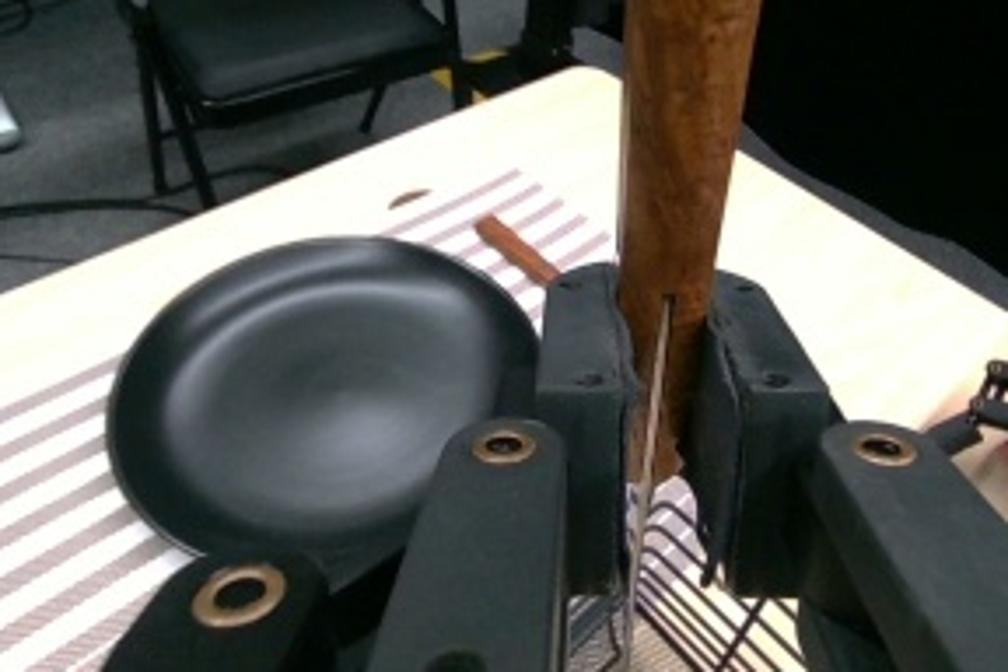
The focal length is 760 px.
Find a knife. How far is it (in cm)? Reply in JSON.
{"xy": [691, 138], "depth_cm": 7.7}
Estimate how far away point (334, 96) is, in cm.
109.7
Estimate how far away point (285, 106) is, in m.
1.058
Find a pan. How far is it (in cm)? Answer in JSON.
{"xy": [320, 383], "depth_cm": 39.9}
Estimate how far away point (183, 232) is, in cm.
48.1
